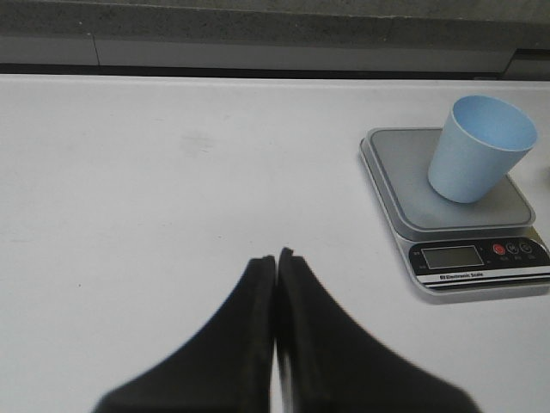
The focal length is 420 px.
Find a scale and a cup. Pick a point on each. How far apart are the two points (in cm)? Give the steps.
Scale: pixel (484, 244), depth ~ 40.3 cm
Cup: pixel (485, 125), depth ~ 40.5 cm
Offset across the image ~ 11.4 cm
Depth offset = 40.5 - 40.3 = 0.2 cm
Total distance = sqrt(offset across the image**2 + depth offset**2) = sqrt(11.4**2 + 0.2**2) = 11.4 cm
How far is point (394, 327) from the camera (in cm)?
35.9
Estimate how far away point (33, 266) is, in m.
0.361
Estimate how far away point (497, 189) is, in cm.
43.5
